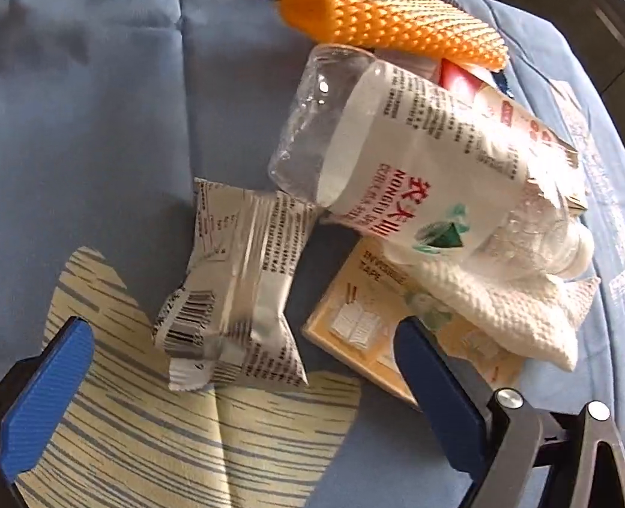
**Given pixel (322, 226) and pixel (378, 95), return the one closer to the camera.**
pixel (378, 95)

**From where this photo was taken, how far away is pixel (57, 183)? Measure in cm. Digits only.**
14.5

**How much distance separates the camera from pixel (281, 115)? Measure in cm. Digits only.**
18.4

**does pixel (150, 461) sit further than 30 cm away from the lens
(yes/no)**
no

